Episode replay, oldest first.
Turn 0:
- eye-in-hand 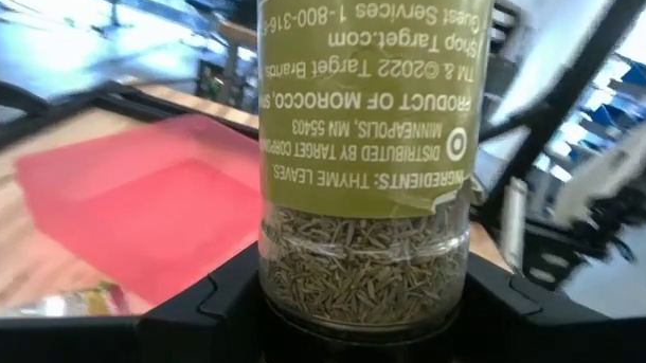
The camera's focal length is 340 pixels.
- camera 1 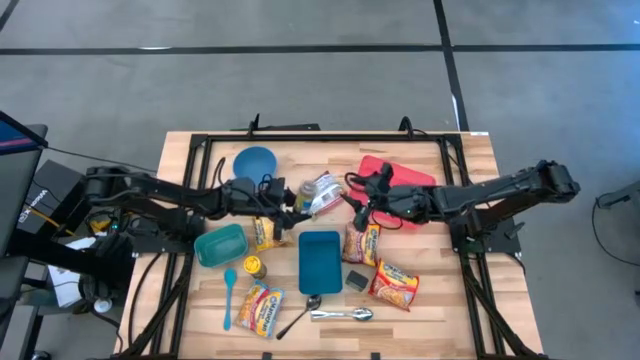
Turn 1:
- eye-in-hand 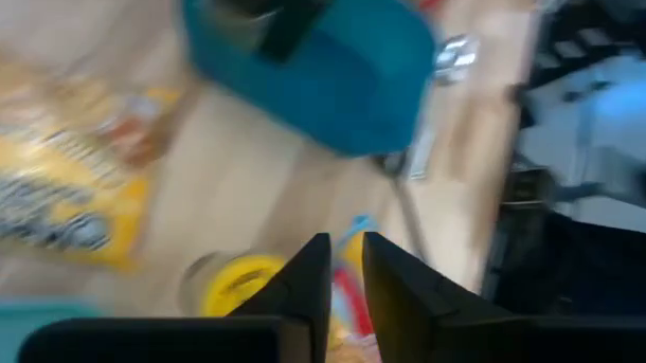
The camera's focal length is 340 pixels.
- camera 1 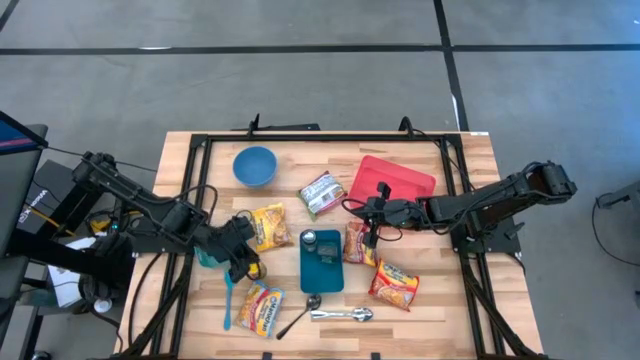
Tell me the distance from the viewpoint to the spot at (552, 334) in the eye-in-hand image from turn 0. About 5.1 cm.
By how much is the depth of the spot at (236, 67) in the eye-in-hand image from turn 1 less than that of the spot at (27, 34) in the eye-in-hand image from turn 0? 271.6 cm.
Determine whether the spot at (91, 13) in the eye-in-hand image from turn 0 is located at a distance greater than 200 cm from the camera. Yes.
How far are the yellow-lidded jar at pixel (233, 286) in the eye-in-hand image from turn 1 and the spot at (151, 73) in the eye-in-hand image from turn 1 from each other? About 18.6 cm.
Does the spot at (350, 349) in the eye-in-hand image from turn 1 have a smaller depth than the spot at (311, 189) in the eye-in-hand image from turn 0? No.
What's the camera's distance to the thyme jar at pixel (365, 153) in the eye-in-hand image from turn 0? About 5.9 cm.
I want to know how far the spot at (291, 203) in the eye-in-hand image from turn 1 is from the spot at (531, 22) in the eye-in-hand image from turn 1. About 48.1 cm.
